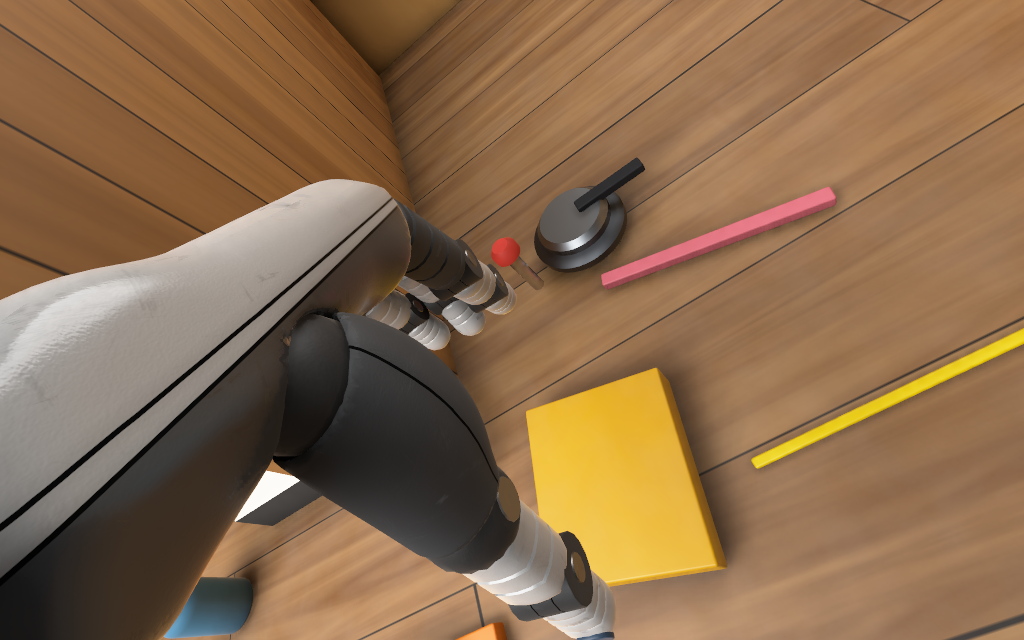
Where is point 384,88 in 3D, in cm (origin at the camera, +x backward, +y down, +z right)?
(-96.5, -47.1, -25.9)

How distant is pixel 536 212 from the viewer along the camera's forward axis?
569mm

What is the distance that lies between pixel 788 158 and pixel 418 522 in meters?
0.45

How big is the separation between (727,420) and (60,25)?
20.98 inches

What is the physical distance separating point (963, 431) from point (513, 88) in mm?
652

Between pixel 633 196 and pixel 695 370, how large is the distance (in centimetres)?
20.6

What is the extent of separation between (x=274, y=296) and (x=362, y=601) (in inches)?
18.59

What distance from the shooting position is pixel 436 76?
0.86m

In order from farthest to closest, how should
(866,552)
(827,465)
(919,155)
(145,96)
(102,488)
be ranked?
1. (919,155)
2. (145,96)
3. (827,465)
4. (866,552)
5. (102,488)

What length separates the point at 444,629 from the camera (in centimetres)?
40.7

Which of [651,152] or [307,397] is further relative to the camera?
[651,152]

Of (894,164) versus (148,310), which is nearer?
(148,310)

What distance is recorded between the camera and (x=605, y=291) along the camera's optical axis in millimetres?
468

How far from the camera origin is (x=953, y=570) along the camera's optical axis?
26.5 cm

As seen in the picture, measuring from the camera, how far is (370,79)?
91.7cm

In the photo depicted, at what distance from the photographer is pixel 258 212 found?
11.8cm

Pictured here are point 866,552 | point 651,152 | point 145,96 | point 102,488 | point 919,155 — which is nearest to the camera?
point 102,488

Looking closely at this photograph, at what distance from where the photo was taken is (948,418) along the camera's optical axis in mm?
293

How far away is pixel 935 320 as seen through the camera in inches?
12.50

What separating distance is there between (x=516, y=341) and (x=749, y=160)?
283 millimetres

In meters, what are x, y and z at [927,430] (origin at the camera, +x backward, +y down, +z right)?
(-0.296, 0.069, 0.259)

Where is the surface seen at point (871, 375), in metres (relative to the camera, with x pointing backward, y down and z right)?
(-0.323, 0.038, 0.245)

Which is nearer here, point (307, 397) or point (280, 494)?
point (307, 397)
